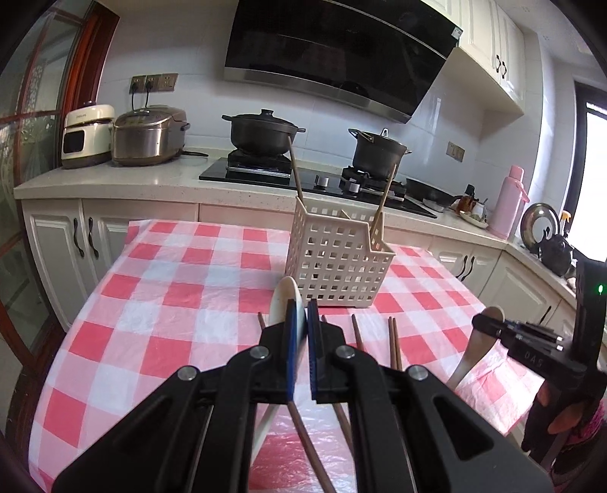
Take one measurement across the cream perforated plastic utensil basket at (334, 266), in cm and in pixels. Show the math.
Actual size ≈ 16.0 cm
Opposite edges: (333, 305), (348, 205)
Apparent size = √((348 - 333)² + (305 - 205)²) = 101 px
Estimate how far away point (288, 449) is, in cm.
15.5
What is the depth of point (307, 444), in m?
0.163
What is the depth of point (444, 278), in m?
0.538
